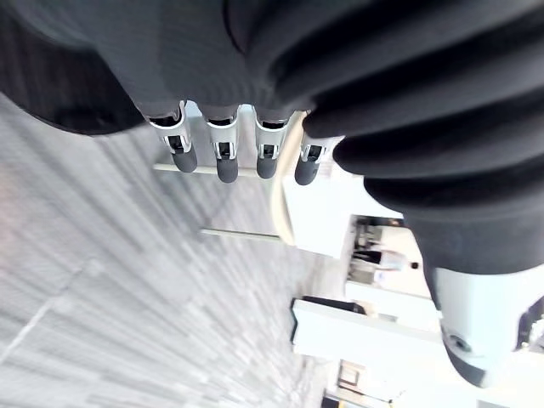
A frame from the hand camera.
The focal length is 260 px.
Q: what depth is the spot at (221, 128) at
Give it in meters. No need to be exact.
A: 0.15 meters
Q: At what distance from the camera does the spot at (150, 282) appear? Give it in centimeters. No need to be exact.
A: 86 centimeters
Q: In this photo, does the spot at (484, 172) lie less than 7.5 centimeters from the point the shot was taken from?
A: No
